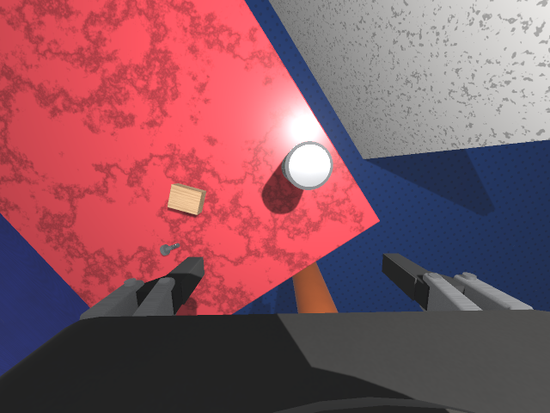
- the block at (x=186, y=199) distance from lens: 34.0 cm
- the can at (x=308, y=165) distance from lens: 22.3 cm
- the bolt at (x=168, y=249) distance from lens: 36.8 cm
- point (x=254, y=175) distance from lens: 35.7 cm
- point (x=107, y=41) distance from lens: 32.0 cm
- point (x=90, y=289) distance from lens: 39.7 cm
